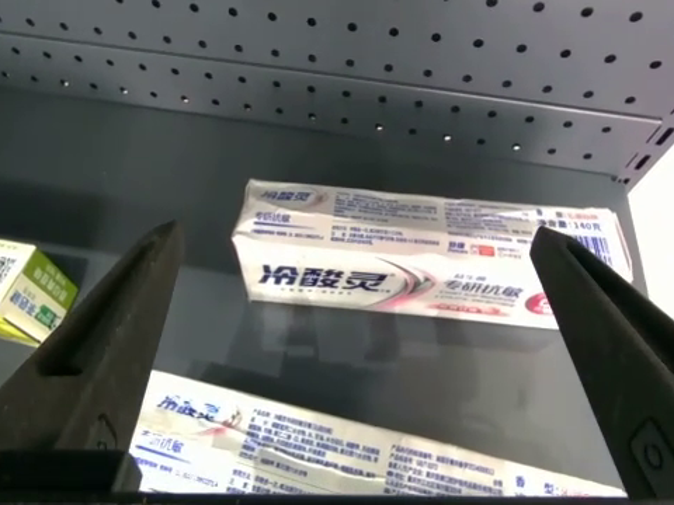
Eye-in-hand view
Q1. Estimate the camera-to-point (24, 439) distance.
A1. approx. 6.1 centimetres

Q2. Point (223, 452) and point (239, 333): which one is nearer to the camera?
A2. point (223, 452)

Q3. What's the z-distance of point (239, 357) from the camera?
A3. approx. 24.4 centimetres

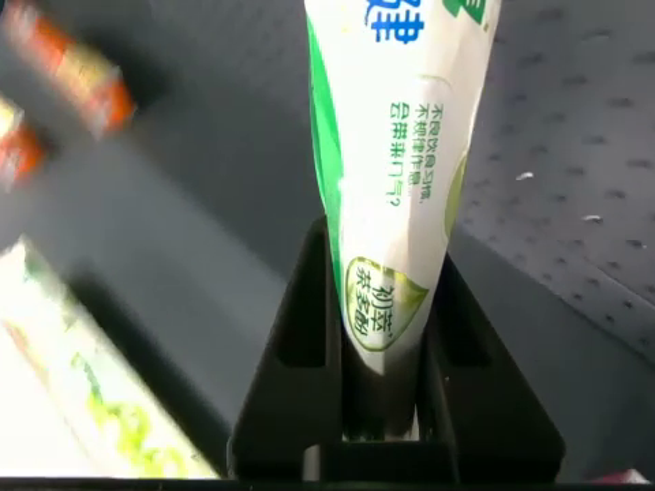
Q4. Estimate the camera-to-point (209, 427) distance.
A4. approx. 28.7 centimetres

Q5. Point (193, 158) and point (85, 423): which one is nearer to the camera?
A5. point (85, 423)

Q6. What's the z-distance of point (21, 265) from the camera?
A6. approx. 29.8 centimetres

